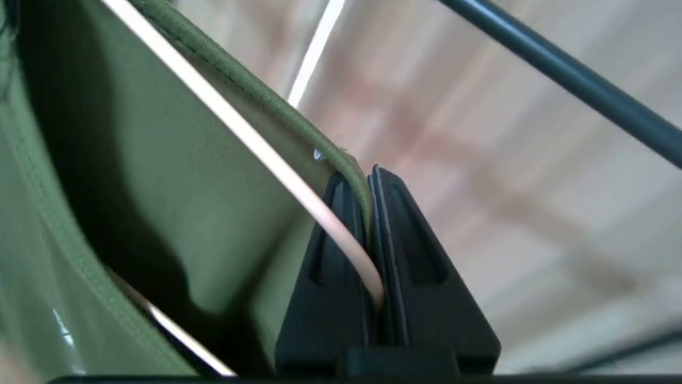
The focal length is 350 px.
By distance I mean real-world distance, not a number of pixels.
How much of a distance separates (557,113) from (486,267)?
31.7 cm

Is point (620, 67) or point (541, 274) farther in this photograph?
point (541, 274)

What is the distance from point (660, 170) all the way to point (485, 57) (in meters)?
0.271

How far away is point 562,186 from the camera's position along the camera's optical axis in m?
0.518

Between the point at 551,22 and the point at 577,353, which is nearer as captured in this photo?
the point at 551,22

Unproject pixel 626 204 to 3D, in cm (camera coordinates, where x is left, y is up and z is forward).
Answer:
(-40.8, -1.4, 48.8)

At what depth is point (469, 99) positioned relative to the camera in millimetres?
522

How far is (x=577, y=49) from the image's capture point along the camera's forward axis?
42.7cm

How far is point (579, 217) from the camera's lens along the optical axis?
1.739ft

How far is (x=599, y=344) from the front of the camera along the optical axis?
63.9 centimetres

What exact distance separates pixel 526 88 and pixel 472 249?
31.1cm

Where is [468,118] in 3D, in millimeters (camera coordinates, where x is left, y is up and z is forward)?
(-201, 118, 539)

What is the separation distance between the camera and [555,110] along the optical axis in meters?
0.472

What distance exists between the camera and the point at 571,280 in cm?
59.6

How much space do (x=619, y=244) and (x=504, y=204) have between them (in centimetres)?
17.3

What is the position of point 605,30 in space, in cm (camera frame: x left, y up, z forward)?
(-31.4, 19.4, 40.3)

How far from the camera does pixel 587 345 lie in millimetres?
650

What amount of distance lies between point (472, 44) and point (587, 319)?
531mm

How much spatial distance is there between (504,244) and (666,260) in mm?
221

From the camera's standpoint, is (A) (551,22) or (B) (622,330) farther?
(B) (622,330)

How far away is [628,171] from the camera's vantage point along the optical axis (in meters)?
0.466
